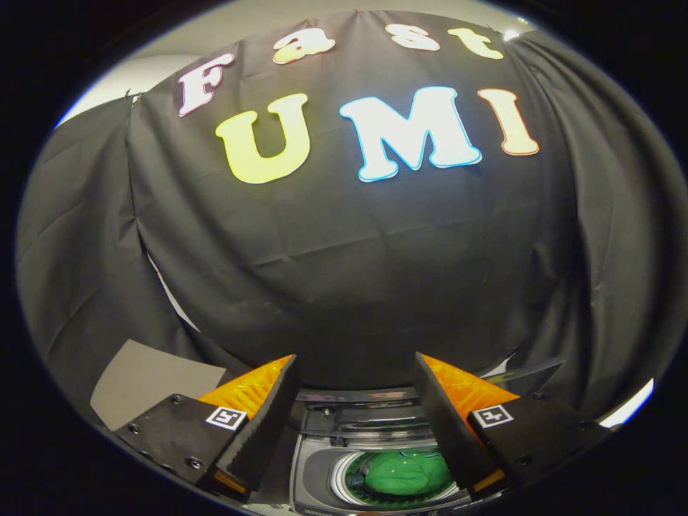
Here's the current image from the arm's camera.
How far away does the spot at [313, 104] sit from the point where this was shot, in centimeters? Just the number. 54.1
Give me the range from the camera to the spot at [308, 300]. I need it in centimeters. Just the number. 77.9
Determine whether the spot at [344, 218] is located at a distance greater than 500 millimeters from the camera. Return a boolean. true
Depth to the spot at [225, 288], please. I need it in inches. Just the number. 31.0
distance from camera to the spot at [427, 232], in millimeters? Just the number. 637
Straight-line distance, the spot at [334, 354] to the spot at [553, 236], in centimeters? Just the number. 102.0
